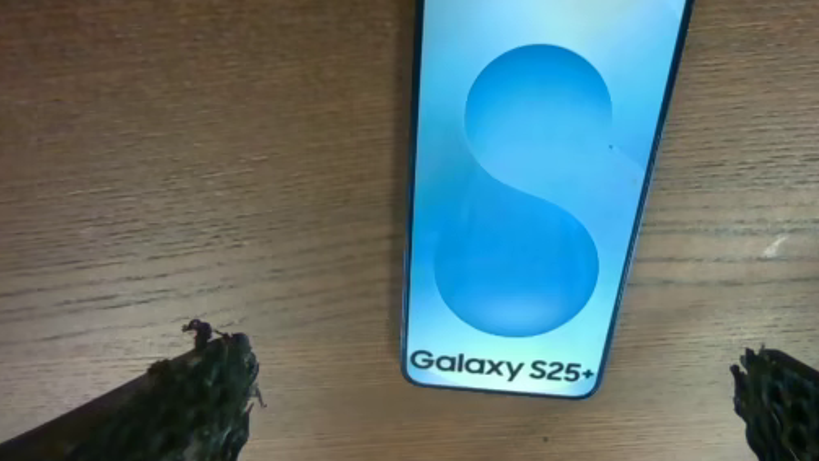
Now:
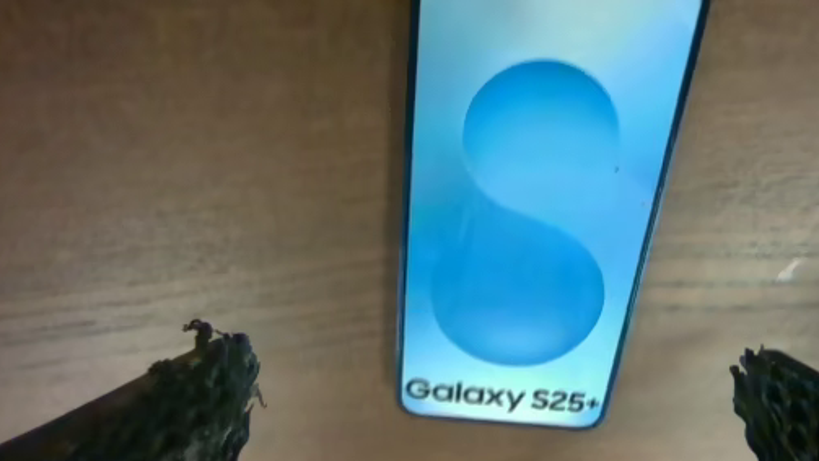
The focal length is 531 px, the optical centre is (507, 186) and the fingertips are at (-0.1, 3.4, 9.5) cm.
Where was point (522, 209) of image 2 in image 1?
[522, 188]
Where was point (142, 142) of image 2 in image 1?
[162, 123]
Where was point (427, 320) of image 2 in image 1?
[431, 294]
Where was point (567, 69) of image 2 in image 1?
[563, 52]
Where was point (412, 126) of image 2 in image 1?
[417, 108]
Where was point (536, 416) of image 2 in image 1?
[534, 385]
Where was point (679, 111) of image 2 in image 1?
[668, 93]
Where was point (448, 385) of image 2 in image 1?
[451, 356]
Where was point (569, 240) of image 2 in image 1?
[565, 217]
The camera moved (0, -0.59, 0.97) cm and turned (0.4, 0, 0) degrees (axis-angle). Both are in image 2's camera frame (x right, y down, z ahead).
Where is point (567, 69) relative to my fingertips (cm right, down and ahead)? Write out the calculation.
Match in image 1: (563, 52)
Lens distortion: small
With the camera's turn undone = (563, 52) rotated by (-0.4, 0, 0) degrees = (563, 56)
Shift in y = 56 − 69 = -13 px
Pixels from centre = 56 − 186 = -130 px
Depth = (focal length × move down − pixels from centre × move ahead) / shift = (531 × (-0.59) − (-130) × 0.97) / (-13) = (-313.29 − (-126.1)) / (-13) = -187.19 / (-13) = 14.4 cm
Right of the camera = (x − centre x) × depth / focal length = (567 − 507) × 14.4 / 531 = 1.6 cm
Down from the camera = (y − centre y) × depth / focal length = (69 − 186) × 14.4 / 531 = -3.2 cm
From the fingertips = (right, down, depth) − fingertips = (1.6, -3.2, 14.4) − (-0.1, 3.4, 9.5) = (1.7, -6.6, 4.9) cm
Would closing now pinch that exact spot? no
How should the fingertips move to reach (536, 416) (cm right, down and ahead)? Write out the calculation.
Match in image 1: (534, 385)
Lens distortion: small
With the camera's turn undone = (534, 385) rotated by (-0.4, 0, 0) degrees = (534, 389)
Shift in y = 389 − 416 = -27 px
Pixels from centre = 389 − 186 = 203 px
Depth = (focal length × move down − pixels from centre × move ahead) / shift = (531 × (-0.59) − 203 × 0.97) / (-27) = (-313.29 − 196.91) / (-27) = -510.2 / (-27) = 18.9 cm
Right of the camera = (x − centre x) × depth / focal length = (536 − 507) × 18.9 / 531 = 1.0 cm
Down from the camera = (y − centre y) × depth / focal length = (416 − 186) × 18.9 / 531 = 8.2 cm
From the fingertips = (right, down, depth) − fingertips = (1.0, 8.2, 18.9) − (-0.1, 3.4, 9.5) = (1.1, 4.8, 9.4) cm
Would closing now pinch that exact spot? no
